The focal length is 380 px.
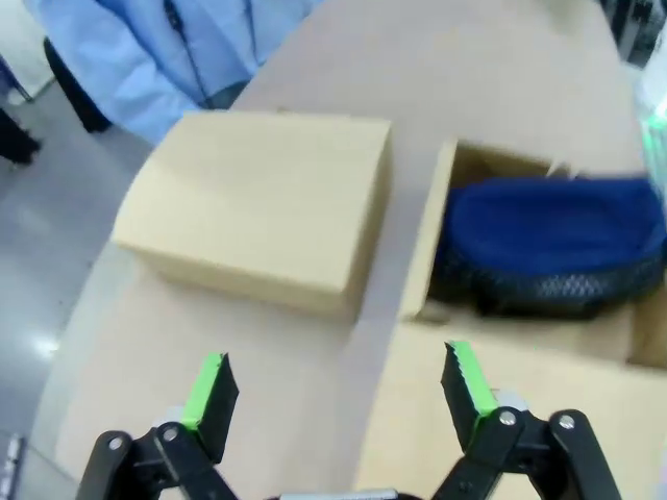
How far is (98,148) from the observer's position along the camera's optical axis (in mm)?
1704

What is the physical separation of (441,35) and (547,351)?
513 millimetres

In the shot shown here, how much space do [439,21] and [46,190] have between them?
6.815 ft

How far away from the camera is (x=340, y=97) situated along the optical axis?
492mm

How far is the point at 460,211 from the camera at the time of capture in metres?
0.293

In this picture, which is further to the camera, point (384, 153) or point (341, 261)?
point (384, 153)

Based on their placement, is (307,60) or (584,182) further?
(307,60)

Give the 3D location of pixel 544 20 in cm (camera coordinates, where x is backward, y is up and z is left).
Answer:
(-54.9, 45.6, -40.9)

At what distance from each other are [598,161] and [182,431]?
51.5cm

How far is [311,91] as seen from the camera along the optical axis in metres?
0.508

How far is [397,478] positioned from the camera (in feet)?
0.757

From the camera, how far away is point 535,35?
1.720ft

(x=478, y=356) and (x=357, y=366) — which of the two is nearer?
(x=478, y=356)

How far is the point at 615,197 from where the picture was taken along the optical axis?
253mm

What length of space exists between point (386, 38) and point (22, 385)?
5.843 feet

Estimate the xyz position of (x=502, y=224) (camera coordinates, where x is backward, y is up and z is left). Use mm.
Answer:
(-286, 25, -138)

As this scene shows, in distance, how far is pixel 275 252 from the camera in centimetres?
29.4

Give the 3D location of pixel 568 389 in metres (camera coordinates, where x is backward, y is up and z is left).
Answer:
(-0.220, -0.094, -0.166)

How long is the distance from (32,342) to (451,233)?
1.721 m

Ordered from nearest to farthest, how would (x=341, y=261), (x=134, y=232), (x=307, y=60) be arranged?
(x=341, y=261) → (x=134, y=232) → (x=307, y=60)

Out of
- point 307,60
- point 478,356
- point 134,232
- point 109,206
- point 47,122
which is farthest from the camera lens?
point 47,122

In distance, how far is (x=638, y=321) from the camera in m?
0.276

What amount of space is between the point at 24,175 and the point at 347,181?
2.464 meters
